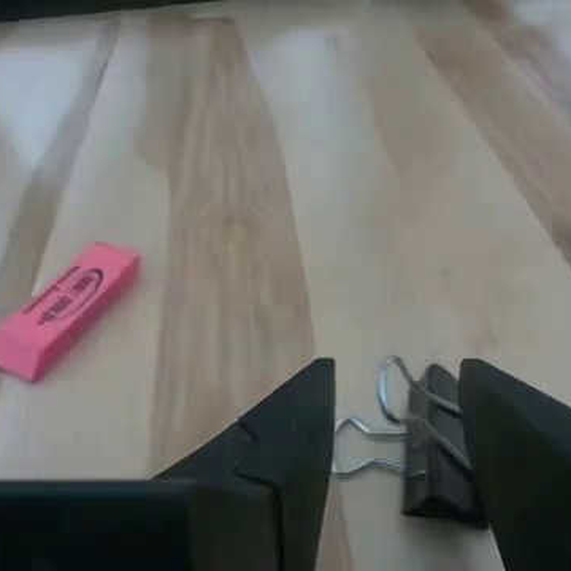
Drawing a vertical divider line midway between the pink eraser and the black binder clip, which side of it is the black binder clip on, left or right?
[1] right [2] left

1

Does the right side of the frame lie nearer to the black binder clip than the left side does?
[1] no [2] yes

2

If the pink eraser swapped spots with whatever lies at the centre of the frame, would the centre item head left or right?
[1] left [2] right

1

